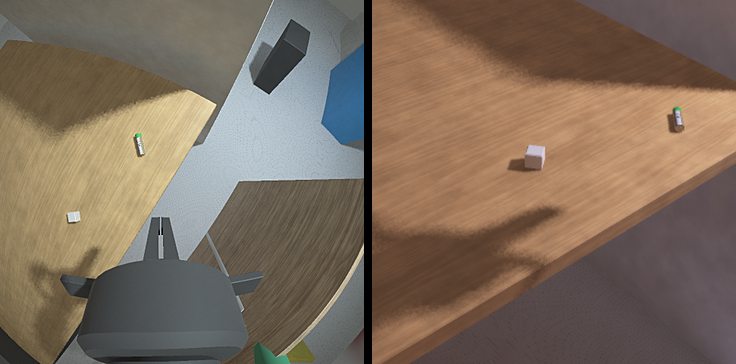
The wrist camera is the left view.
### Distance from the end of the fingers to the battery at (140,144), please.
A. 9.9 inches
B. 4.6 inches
A.

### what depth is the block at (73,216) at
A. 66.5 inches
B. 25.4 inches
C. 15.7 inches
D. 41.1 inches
C.

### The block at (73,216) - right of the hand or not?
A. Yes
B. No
B.

